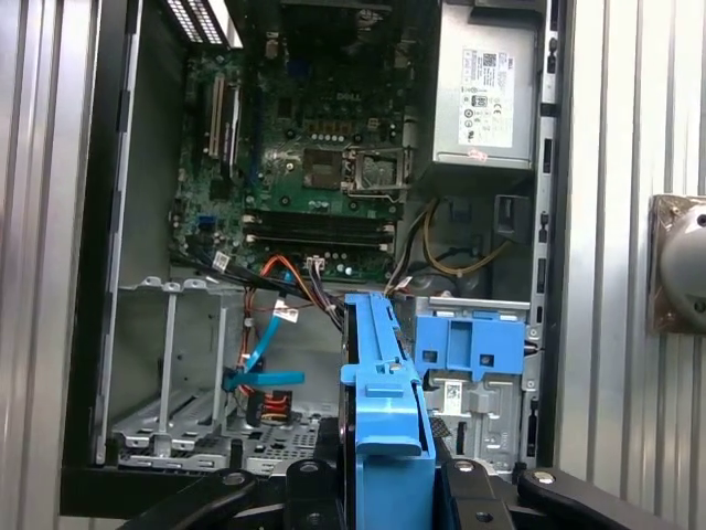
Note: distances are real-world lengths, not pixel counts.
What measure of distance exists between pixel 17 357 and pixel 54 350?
1.69 inches

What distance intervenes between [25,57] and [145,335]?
35.9cm

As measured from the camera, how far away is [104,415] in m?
0.32

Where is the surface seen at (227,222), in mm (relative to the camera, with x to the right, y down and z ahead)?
(-133, -52, 475)

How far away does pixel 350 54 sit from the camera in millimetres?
428

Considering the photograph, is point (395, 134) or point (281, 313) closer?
point (281, 313)

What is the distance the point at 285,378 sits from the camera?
320 millimetres

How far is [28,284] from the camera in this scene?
0.49 m

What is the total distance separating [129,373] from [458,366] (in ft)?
0.93

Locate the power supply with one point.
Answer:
[484, 88]

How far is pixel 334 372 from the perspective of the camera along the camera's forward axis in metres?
0.49

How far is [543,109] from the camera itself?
33.4 centimetres

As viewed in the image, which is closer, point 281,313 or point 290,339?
point 281,313

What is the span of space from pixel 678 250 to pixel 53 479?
735 millimetres

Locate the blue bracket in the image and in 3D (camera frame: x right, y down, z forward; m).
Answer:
(386, 421), at (0.010, 0.042, 0.122)

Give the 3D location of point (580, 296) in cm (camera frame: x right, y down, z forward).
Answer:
(26.5, 3.0, 50.0)

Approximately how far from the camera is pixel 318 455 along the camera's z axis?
0.12 meters

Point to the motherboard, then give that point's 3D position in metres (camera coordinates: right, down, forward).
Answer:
(310, 165), at (-0.043, -0.114, 0.477)

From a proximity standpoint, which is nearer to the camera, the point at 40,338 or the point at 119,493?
the point at 119,493

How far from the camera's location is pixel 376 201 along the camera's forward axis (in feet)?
1.56
